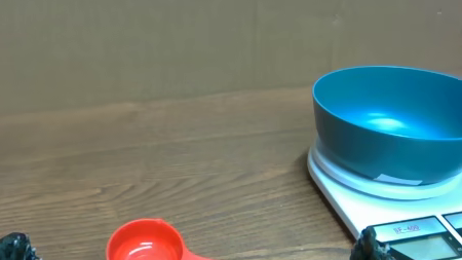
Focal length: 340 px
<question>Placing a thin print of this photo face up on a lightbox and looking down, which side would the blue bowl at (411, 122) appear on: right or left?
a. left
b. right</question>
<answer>b</answer>
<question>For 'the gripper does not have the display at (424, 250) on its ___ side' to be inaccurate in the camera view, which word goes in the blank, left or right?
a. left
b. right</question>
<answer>b</answer>
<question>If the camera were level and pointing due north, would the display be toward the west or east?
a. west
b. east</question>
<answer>b</answer>
